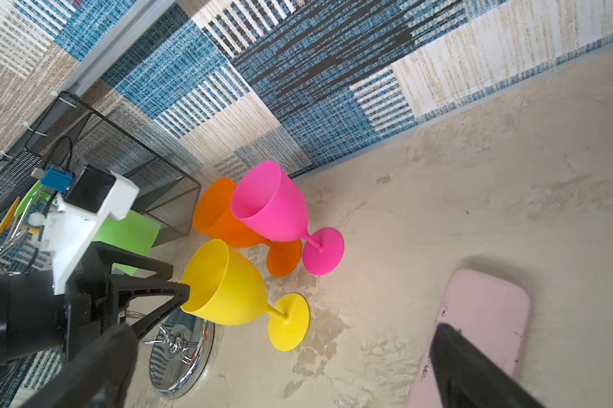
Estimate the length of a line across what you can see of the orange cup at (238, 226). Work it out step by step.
Real size: about 18.8 cm
Edges: (202, 195), (290, 271)
Size in the image = sqrt((290 - 202)^2 + (271 - 195)^2) = 116 px
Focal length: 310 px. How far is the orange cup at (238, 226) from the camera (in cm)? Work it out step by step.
Depth = focal length * real size / size in the image = 310 * 18.8 / 116 = 50.2 cm
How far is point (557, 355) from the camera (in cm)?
26.7
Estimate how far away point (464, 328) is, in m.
0.29
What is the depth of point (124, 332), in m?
0.09
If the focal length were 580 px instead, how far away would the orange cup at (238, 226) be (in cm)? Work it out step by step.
Depth = focal length * real size / size in the image = 580 * 18.8 / 116 = 94.0 cm
